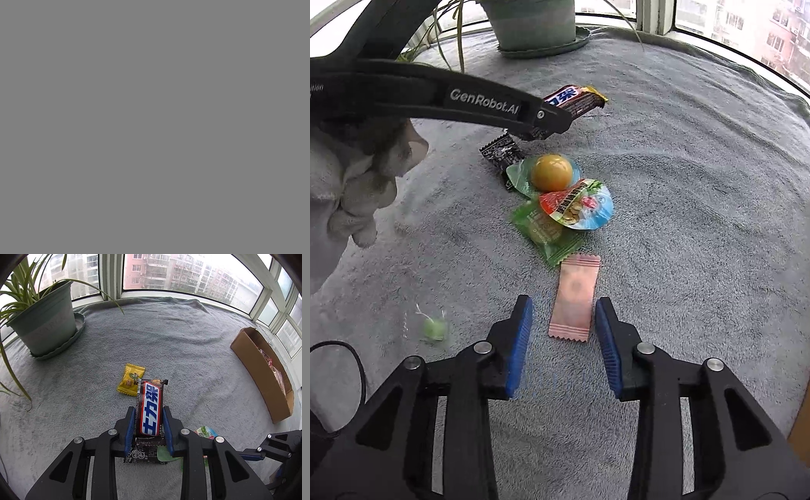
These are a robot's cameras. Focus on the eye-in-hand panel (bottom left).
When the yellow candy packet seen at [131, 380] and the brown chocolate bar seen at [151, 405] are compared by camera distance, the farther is the yellow candy packet.
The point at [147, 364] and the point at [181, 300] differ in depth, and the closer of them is the point at [147, 364].
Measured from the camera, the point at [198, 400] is 15.9 cm away.
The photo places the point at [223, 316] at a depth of 35.8 cm.
